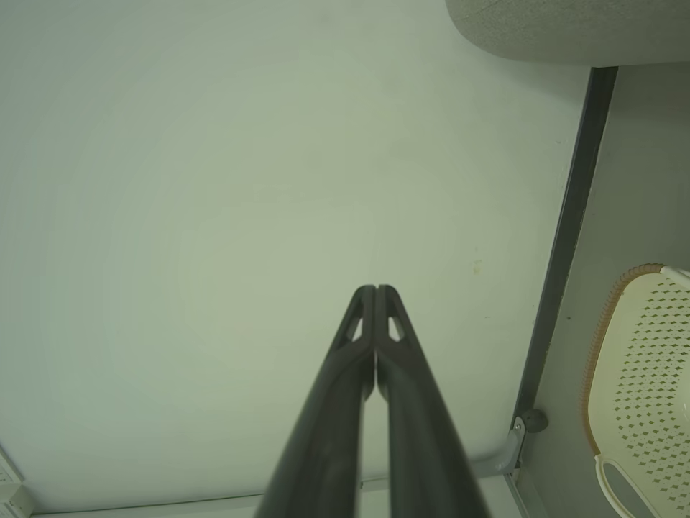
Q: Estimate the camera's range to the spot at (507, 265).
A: approximately 70.7 centimeters
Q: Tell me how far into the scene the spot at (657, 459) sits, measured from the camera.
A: approximately 40.4 centimeters
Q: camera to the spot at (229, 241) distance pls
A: approximately 65.6 centimeters
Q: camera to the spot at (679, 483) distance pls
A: approximately 36.9 centimeters
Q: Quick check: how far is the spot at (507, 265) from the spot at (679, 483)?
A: approximately 44.7 centimeters
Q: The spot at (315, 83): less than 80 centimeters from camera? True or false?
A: true
